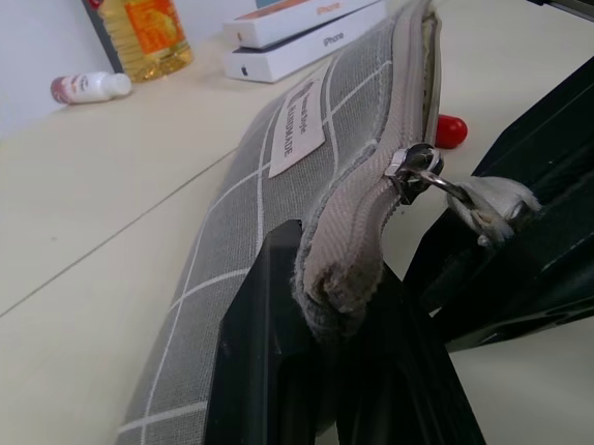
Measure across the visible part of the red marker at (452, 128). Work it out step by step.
Real size ~ 1.7 cm
Opposite edges: (449, 148), (454, 117)
Size in the image = sqrt((454 - 449)**2 + (148 - 117)**2) = 31 px
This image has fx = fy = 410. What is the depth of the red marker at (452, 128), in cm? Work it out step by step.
Depth = focal length * real size / size in the image = 410 * 1.7 / 31 = 22.5 cm
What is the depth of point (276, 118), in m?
0.16
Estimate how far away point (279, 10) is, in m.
0.42
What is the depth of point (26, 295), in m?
0.22
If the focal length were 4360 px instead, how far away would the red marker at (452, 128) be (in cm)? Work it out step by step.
Depth = focal length * real size / size in the image = 4360 * 1.7 / 31 = 239.1 cm
